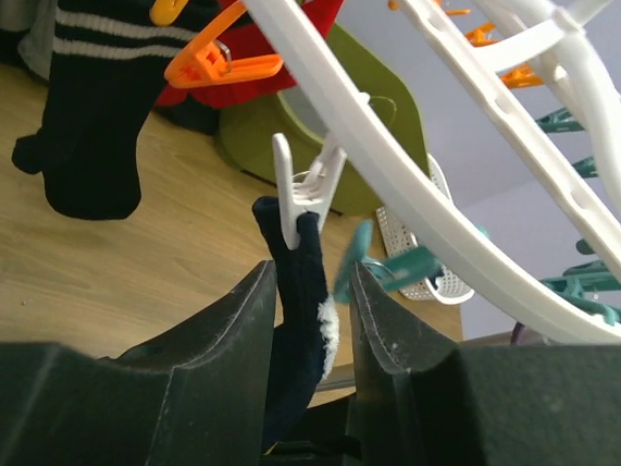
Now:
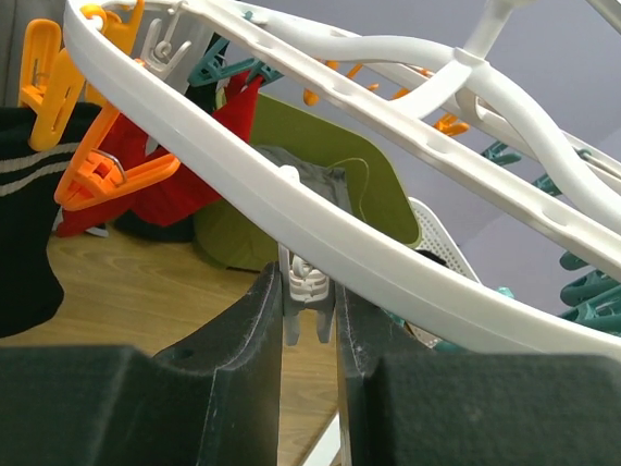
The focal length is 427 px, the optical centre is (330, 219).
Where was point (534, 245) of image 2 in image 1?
[526, 228]
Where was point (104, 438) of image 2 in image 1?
on the gripper
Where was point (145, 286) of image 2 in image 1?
[162, 167]
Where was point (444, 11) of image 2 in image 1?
out of view
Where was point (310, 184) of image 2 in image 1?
hidden
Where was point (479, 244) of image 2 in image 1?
[473, 214]
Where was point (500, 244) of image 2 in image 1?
[494, 219]
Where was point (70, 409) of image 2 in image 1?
on the gripper
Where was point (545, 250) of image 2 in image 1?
[534, 236]
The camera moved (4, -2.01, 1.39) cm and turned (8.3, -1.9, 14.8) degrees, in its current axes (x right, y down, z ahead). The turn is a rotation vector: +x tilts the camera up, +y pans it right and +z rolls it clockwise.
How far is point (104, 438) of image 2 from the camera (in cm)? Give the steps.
Same point in image 1: it moves with the camera, so can't triangulate
Depth by eye ≈ 3.0 cm
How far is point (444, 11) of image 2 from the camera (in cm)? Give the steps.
Same point in image 1: out of view, so can't triangulate
Depth by eye ≈ 70.5 cm
